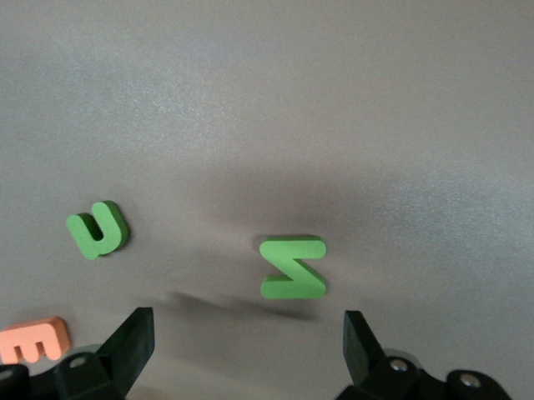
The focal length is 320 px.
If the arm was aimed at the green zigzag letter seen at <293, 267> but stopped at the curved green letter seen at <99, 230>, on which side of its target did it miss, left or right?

left

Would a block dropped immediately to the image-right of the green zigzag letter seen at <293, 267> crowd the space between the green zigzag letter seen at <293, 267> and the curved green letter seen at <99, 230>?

no

